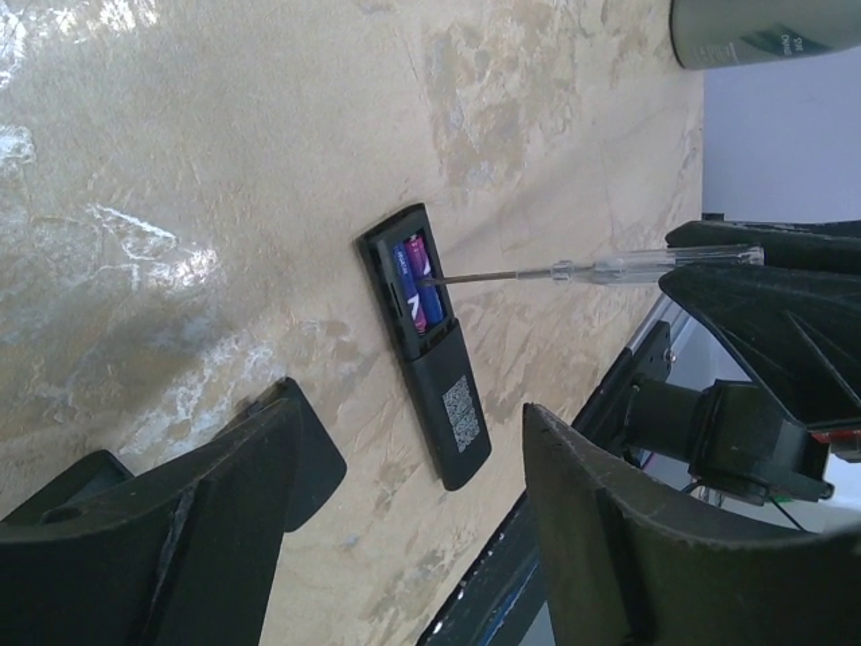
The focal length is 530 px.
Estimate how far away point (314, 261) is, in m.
0.204
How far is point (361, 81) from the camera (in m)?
0.204
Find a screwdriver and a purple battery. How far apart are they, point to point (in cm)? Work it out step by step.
Screwdriver: pixel (635, 268), depth ≈ 18.4 cm
Purple battery: pixel (401, 263), depth ≈ 22.4 cm
Offset across the image ≈ 8.6 cm
Depth offset = 22.4 − 18.4 = 4.0 cm
Straight-line distance = √(offset across the image² + depth offset²) = √(8.6² + 4.0²) = 9.5 cm
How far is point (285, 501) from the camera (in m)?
0.133
